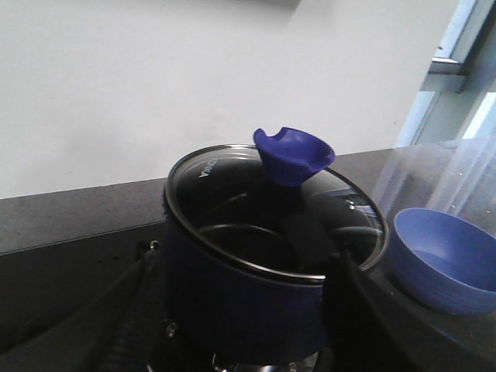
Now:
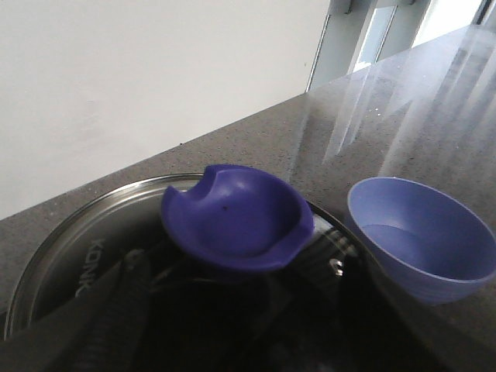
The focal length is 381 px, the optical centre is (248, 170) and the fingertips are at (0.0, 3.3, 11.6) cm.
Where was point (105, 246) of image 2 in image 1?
[219, 161]
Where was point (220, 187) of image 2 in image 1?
[284, 137]
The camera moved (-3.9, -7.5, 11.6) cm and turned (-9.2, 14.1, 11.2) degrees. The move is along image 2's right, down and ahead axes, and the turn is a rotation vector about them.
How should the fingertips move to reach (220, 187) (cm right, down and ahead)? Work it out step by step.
Match in image 1: (284, 137)
Lens distortion: small
With the camera's turn undone = (284, 137) rotated by (9.2, -14.1, -11.2) degrees = (176, 76)
Disparity in y = 76 - 187 = -111 px
Pixels from centre = 76 - 170 = -94 px
Depth = (focal length * move down - pixels from centre * move ahead) / disparity = (381 * (-7.5) - (-94) * 11.6) / (-111) = (-2857.5 - (-1090.4)) / (-111) = -1767.1 / (-111) = 15.9 cm
Right of the camera = (x - centre x) * depth / focal length = (220 - 248) * 15.9 / 381 = -1.2 cm
Down from the camera = (y - centre y) * depth / focal length = (187 - 170) * 15.9 / 381 = 0.7 cm
From the fingertips = (right, down, depth) - fingertips = (-1.2, 0.7, 15.9) - (0.0, 3.3, 11.6) = (-1.2, -2.6, 4.3) cm
Between the fingers? no
